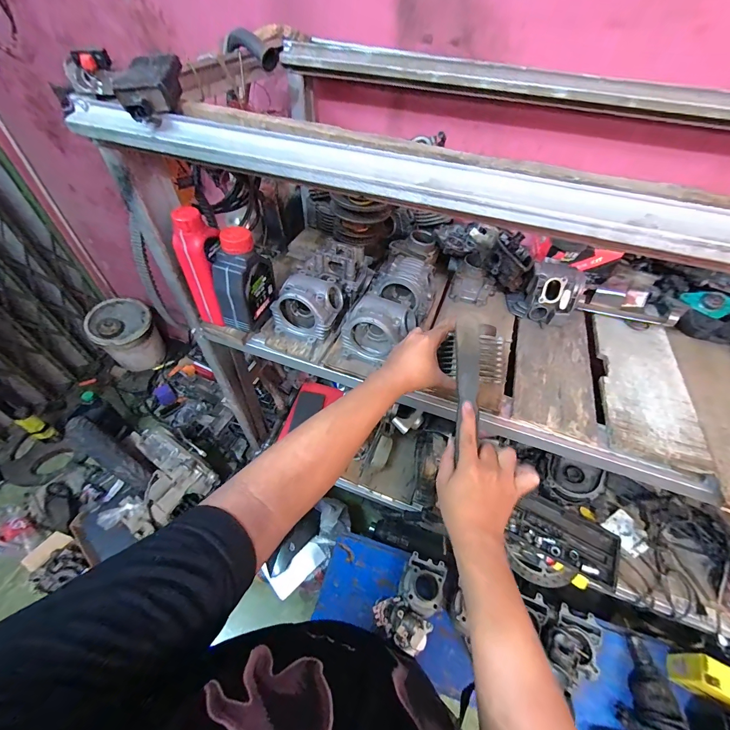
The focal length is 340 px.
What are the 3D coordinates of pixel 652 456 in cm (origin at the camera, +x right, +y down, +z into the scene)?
(47.5, 15.1, 56.0)

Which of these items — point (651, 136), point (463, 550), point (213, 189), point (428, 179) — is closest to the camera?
point (428, 179)

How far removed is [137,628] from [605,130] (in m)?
1.08

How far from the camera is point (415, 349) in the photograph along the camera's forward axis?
1.686ft

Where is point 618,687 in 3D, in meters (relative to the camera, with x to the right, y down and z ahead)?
(0.594, 0.755, 0.793)

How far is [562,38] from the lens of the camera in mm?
680

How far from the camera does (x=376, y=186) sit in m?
0.35

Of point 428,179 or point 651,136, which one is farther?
point 651,136

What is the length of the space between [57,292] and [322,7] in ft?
5.57

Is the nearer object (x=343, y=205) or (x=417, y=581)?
(x=343, y=205)

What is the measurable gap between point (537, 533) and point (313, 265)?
3.141ft

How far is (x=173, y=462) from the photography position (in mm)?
1266

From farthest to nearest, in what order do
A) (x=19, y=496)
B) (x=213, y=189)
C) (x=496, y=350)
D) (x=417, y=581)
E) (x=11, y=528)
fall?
(x=19, y=496), (x=11, y=528), (x=213, y=189), (x=417, y=581), (x=496, y=350)

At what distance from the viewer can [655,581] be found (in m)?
0.91

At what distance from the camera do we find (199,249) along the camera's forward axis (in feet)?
1.89

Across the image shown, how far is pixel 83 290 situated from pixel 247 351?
160.3 cm

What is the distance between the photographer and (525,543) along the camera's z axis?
3.168 feet

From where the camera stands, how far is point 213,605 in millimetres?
280

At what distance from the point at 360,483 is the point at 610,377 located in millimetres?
742

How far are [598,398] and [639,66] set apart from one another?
0.68m

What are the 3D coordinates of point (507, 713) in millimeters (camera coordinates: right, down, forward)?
(131, 320, 310)

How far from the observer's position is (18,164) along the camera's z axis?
4.222ft

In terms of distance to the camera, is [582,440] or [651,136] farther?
[651,136]
